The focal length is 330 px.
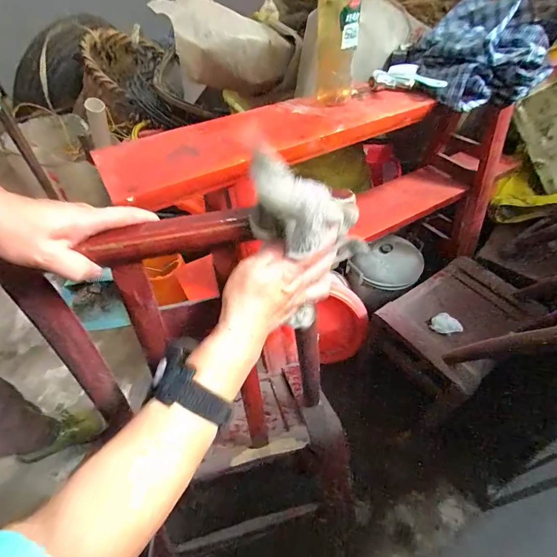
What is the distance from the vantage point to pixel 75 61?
139.3cm

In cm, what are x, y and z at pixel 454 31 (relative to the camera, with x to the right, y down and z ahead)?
(30.9, -43.1, 56.1)

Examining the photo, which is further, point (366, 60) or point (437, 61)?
point (366, 60)

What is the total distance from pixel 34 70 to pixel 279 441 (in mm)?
1683

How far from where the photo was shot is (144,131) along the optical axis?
122.7cm

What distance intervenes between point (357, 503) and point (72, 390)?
0.944 m

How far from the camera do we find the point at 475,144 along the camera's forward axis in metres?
0.825

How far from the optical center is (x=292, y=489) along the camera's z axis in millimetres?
893

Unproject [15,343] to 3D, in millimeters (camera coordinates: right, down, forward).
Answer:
(-950, 237, 1228)

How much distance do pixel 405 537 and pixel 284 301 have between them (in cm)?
79.9

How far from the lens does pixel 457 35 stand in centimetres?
54.3

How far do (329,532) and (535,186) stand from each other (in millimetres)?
1260

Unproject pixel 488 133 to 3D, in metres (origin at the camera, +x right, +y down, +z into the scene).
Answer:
(0.525, -0.361, 0.793)

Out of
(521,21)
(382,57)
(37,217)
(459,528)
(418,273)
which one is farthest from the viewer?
(418,273)

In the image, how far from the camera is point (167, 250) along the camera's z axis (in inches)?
12.84

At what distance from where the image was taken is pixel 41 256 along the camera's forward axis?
0.276 metres

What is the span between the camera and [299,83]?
2.043 ft

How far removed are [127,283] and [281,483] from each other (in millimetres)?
817

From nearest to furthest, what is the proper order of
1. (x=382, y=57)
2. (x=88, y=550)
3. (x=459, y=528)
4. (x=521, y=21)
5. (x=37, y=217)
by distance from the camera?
(x=88, y=550) → (x=37, y=217) → (x=521, y=21) → (x=382, y=57) → (x=459, y=528)

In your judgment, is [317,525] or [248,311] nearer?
[248,311]

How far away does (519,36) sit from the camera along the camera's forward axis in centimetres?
54.1

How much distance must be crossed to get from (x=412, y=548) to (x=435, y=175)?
36.62 inches

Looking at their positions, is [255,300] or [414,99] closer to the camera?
[255,300]
